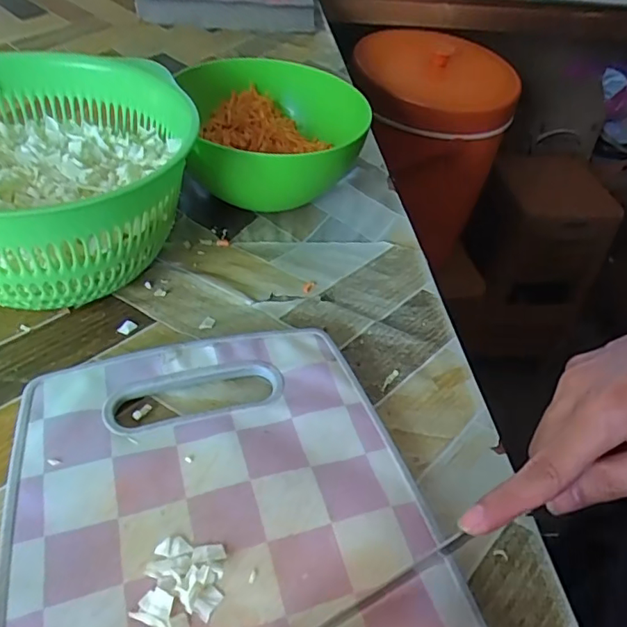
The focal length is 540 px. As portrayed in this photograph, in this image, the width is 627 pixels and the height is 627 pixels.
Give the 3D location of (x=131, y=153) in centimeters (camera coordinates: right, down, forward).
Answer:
(-13.4, -11.8, 40.1)

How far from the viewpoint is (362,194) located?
567 mm

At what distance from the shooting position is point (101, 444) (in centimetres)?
31.7

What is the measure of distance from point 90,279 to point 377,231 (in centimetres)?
26.7

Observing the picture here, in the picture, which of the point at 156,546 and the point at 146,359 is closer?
the point at 156,546

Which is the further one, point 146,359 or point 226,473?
point 146,359

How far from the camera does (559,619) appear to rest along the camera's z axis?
0.290m

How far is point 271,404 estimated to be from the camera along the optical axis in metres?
0.350

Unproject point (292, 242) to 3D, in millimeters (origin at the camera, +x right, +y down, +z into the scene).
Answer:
(-19, -65, 494)

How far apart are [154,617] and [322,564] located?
0.085 metres

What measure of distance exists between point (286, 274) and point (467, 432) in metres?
0.195

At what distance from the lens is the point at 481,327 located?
1771 millimetres

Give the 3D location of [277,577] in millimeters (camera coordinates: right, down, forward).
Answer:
(-18, 134, 277)

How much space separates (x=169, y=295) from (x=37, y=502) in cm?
18.4

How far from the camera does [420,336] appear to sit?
42.6 centimetres

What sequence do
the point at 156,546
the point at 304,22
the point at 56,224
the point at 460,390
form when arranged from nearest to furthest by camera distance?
1. the point at 156,546
2. the point at 56,224
3. the point at 460,390
4. the point at 304,22

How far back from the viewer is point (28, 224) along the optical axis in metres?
0.302

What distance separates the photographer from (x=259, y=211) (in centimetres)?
51.0

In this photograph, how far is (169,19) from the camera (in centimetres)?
92.8

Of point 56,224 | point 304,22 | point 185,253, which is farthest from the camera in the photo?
point 304,22

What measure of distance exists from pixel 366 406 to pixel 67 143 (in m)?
0.296

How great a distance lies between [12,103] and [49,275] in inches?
7.63

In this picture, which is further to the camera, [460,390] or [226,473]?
[460,390]
